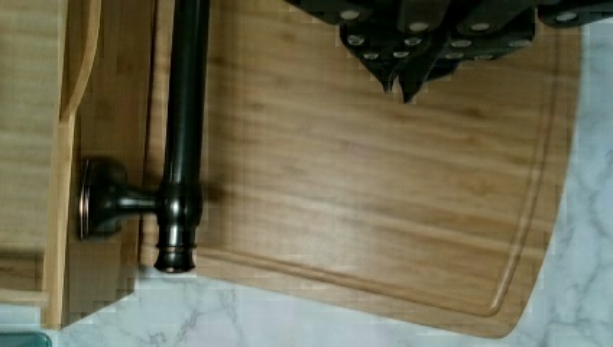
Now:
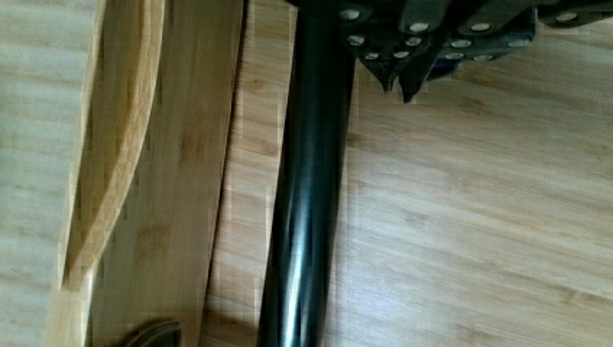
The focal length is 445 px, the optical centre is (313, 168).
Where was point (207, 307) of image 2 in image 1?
[144, 170]
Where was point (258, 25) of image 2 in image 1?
out of view
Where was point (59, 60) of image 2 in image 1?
[37, 19]
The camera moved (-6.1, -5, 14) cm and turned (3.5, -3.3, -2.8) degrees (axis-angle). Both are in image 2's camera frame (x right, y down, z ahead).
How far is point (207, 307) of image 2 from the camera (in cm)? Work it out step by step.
Match in image 1: (144, 170)
Lens distortion: small
Corrected for the turn = (144, 170) rotated by (-3.5, 3.3, 2.8) degrees = (172, 189)
Shift in y = 189 − 307 = -118 px
Pixels from centre = 189 − 168 = 21 px
Depth = (focal length × move down − pixels from centre × move ahead) ÷ shift = (445 × (-5) − 21 × 14) ÷ (-118) = (-2225 − 294) ÷ (-118) = -2519 ÷ (-118) = 21.3 cm
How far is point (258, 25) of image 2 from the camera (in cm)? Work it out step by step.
Match in image 1: out of view, so can't triangulate
Depth by eye ≈ 22.4 cm
